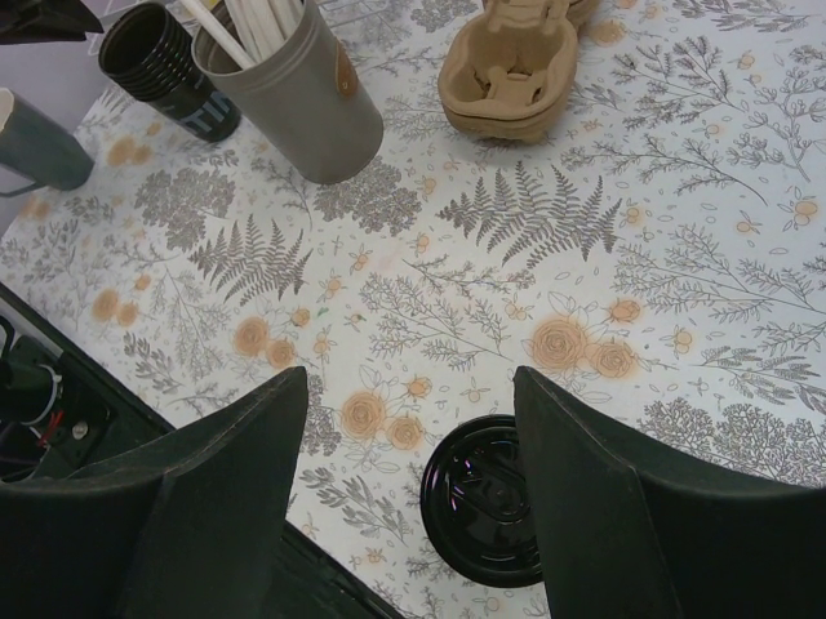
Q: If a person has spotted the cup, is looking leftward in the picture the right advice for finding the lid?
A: No
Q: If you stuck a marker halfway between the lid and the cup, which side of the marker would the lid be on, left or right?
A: Right
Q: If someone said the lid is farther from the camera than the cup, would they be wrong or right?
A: Wrong
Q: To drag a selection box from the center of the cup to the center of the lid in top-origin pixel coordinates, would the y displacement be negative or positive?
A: Positive
